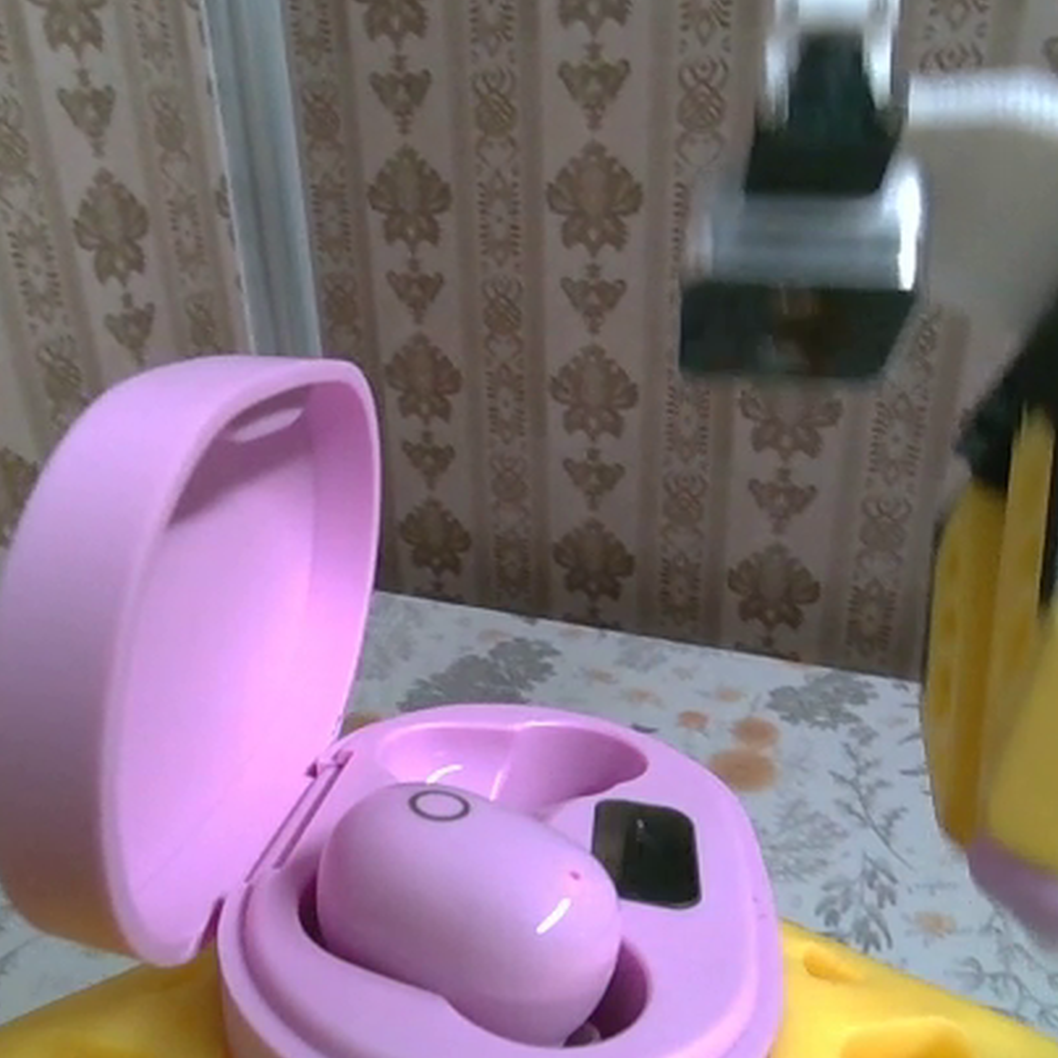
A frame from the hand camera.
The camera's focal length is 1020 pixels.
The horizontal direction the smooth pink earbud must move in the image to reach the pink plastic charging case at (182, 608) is left.
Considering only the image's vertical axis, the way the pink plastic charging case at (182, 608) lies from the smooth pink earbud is up.
